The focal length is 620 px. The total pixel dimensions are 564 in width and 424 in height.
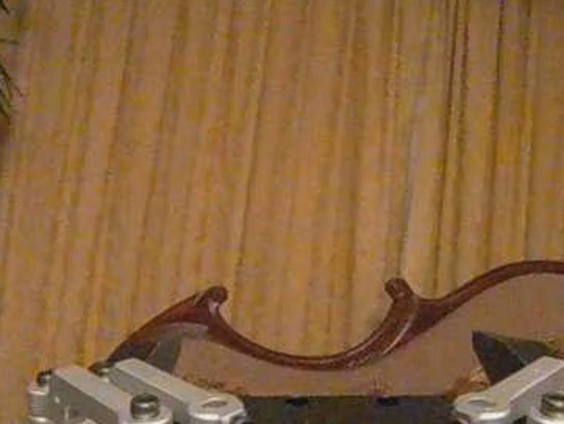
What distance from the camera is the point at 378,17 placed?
245.5 cm

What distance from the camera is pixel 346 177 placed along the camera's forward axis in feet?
7.943

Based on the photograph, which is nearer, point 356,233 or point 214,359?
point 214,359

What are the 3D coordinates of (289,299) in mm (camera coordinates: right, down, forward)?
(30, 338, 2398)

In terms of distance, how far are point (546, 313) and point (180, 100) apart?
58.93 inches

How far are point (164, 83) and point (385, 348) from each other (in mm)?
1282

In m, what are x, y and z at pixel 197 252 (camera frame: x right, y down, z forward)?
(-0.322, 0.154, 2.363)

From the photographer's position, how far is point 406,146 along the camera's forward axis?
243.6 centimetres

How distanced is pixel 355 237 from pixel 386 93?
58.9cm

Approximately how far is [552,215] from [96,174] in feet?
6.006

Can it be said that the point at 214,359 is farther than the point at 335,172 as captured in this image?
No

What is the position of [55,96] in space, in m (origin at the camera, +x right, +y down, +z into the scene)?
(-0.855, -0.438, 2.329)

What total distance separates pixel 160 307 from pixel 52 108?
0.851 meters

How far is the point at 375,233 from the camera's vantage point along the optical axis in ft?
7.898

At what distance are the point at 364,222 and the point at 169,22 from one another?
1.086 m

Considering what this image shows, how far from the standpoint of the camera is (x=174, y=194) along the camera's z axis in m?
2.358

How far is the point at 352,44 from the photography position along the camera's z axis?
96.09 inches

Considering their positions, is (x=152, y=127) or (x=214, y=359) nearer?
(x=214, y=359)

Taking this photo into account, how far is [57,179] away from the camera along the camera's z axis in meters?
2.321

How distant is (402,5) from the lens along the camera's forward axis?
246.6cm

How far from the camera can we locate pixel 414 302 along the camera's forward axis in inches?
74.80
